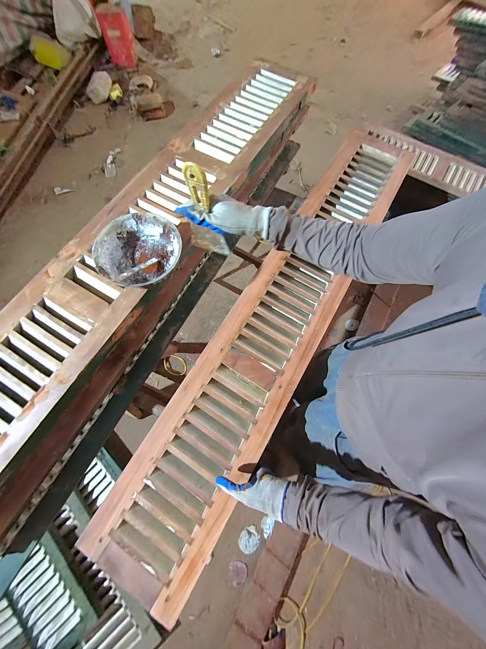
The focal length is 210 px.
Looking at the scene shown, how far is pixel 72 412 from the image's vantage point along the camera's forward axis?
0.57 m

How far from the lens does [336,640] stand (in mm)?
922

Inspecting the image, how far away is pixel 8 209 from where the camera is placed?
5.398 feet

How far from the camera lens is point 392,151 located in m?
0.89

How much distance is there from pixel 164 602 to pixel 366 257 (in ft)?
2.63

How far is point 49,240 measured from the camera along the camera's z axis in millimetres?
1607

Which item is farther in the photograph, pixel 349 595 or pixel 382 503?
pixel 349 595

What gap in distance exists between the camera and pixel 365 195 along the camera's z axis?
84.0 centimetres

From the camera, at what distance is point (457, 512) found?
7.33 inches

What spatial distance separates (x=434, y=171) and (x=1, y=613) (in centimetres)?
319.2

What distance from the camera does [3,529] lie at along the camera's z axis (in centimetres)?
50.3

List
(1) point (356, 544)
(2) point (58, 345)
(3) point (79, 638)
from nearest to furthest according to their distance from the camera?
(1) point (356, 544), (2) point (58, 345), (3) point (79, 638)

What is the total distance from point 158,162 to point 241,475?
0.96m

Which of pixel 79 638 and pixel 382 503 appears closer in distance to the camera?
pixel 382 503

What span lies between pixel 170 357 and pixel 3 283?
1.35m

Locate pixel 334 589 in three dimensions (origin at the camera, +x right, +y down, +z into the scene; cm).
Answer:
(42.1, 121.2, 96.9)

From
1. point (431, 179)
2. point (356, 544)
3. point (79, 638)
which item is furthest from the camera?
point (431, 179)

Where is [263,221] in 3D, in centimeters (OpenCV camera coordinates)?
(3.7, -17.9, 37.0)

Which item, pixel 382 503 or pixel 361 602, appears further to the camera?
pixel 361 602

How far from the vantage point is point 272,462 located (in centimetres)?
58.8

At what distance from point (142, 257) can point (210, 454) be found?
552 mm

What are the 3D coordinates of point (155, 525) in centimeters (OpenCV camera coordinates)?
(-20.8, 47.8, 50.3)

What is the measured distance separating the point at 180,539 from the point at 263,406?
35.8 cm
